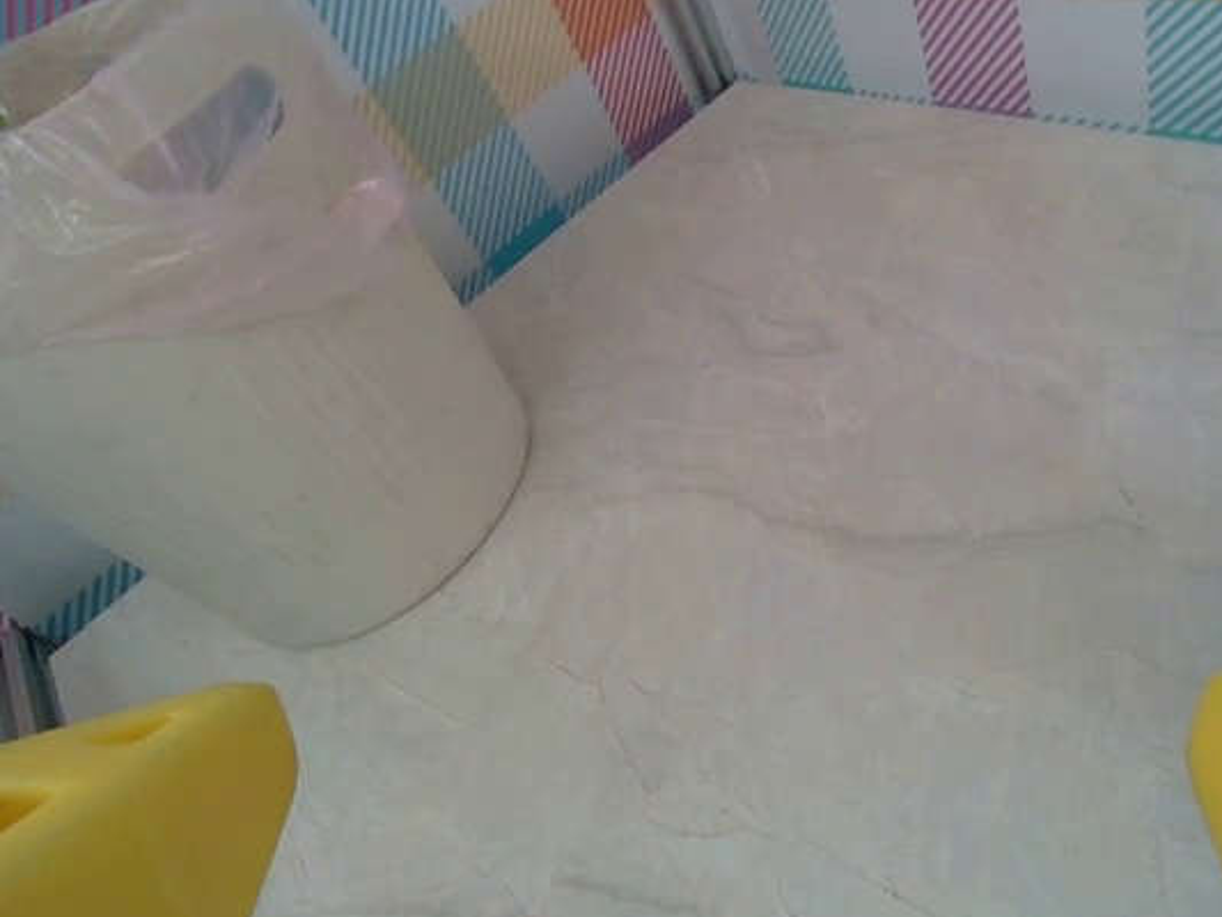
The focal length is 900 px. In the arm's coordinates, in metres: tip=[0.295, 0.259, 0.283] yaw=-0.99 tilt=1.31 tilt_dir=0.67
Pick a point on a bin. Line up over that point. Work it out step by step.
Bin: at (255, 406)
Where the gripper would land: below the image
Error right in the image ≈ -0.256 m
Error up in the image ≈ 0.242 m
Image right, in the arm's axes = (cos(yaw), sin(yaw)) = (cos(-0.99), sin(-0.99)) = (0.549, -0.836)
Image up, in the arm's axes = (-sin(yaw), cos(yaw)) = (0.836, 0.549)
Move = error right × image right + error up × image up = -0.256 × (0.549, -0.836) + 0.242 × (0.836, 0.549) = (0.062, 0.347) m
Goal = tip + move = (0.295, 0.259) + (0.062, 0.347) = (0.357, 0.606) m
Length of the move = √(0.062² + 0.347²) = 0.352 m
Already lined up (within 0.02 m)? 0.352 ≥ 0.02, so no
